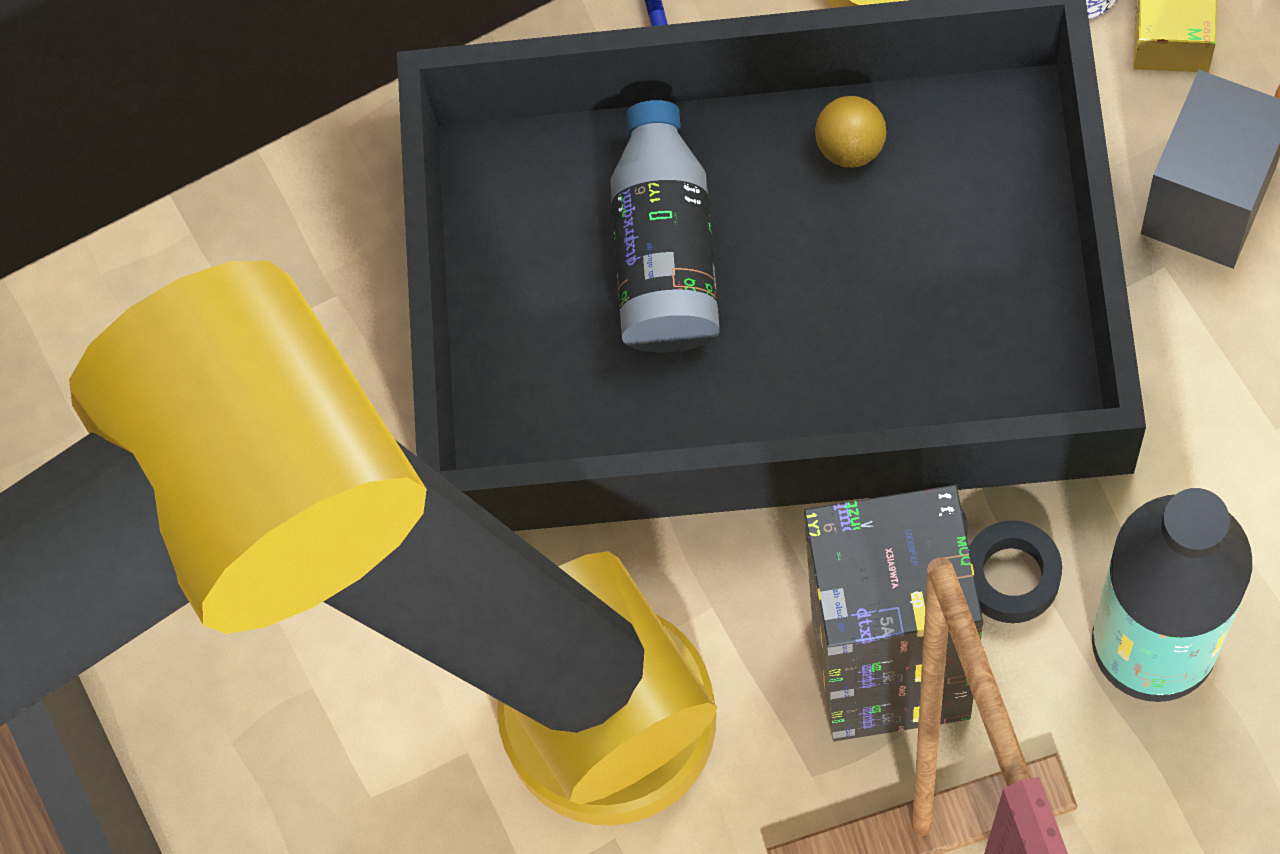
What's the length of the vector from the ball at (850, 131) to the box at (884, 606)?
Around 0.35 m
between pixel (525, 9) and pixel (612, 78) which is further from camera
Pixel (525, 9)
What is the direct line distance between the bottle at (1170, 595) and pixel (525, 9)?
Around 0.98 m
